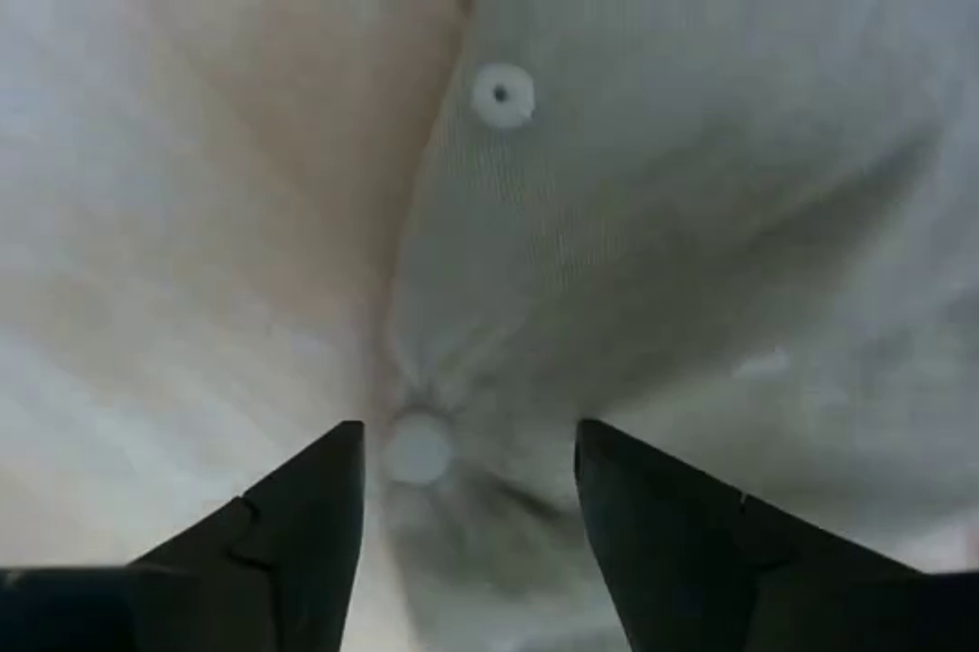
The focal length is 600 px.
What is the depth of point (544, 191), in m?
0.136
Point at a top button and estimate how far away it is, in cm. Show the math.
Pixel: (504, 83)
Edge pixels: (472, 91), (535, 101)
Size in pixels = √((535 − 472)² + (101 − 91)²) = 64 px
Real size ≈ 1.4 cm
Distance from the camera = focal length × real size / size in pixels = 600 × 1.4 / 64 = 13.1 cm
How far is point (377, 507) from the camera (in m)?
0.171
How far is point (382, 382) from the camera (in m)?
0.158
